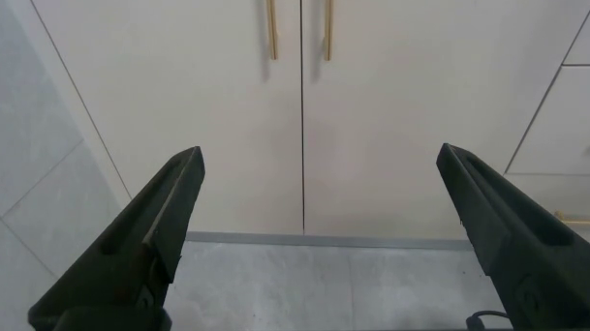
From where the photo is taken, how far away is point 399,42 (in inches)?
19.74

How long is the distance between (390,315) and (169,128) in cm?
65.7

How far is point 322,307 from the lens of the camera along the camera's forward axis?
0.77 meters

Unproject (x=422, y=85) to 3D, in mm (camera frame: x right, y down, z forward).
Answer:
(223, -140, 549)

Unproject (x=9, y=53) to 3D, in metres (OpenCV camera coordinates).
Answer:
(-0.435, -0.170, 0.483)

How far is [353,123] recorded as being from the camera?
0.60m

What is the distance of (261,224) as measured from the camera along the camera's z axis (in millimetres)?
799

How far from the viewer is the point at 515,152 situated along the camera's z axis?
63.5cm

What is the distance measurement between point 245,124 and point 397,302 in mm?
568

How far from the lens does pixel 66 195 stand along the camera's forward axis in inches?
23.78

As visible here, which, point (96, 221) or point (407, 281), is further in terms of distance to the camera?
point (407, 281)

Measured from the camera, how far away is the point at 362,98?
1.865 feet

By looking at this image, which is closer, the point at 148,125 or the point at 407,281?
the point at 148,125

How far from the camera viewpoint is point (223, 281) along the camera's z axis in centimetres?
83.1

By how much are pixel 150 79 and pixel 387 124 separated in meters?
0.44

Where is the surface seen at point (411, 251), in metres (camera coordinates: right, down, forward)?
(0.328, 0.243, 0.882)

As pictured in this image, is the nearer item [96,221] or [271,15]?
[271,15]

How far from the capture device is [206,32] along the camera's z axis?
1.660 feet

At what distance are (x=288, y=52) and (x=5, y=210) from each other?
0.51 meters

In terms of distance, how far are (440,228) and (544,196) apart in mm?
241

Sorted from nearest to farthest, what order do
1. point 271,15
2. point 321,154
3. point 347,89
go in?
point 271,15 < point 347,89 < point 321,154

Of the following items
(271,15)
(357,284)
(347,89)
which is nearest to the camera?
(271,15)

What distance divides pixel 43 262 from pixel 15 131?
0.793 feet
